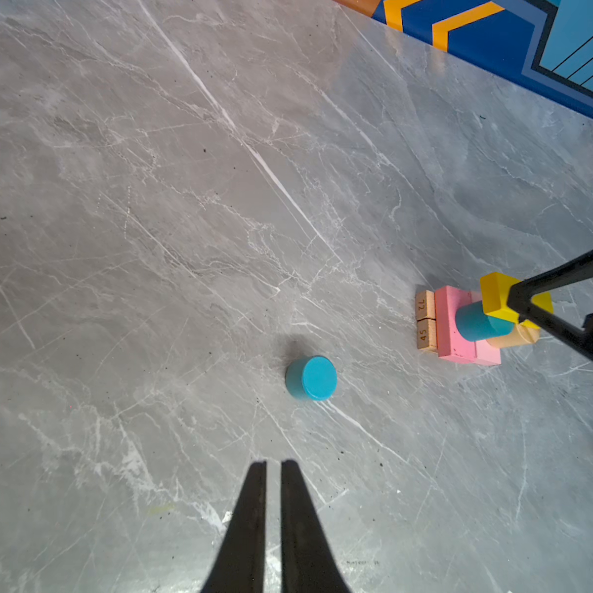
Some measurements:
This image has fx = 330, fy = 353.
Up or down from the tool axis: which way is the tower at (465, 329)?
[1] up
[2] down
2
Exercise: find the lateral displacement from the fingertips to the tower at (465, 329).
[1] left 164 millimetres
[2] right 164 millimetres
2
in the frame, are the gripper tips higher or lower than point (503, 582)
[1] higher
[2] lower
1
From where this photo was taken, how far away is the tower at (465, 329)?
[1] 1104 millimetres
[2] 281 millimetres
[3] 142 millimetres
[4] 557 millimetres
2
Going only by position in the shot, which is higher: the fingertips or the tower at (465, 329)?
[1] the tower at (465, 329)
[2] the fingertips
1
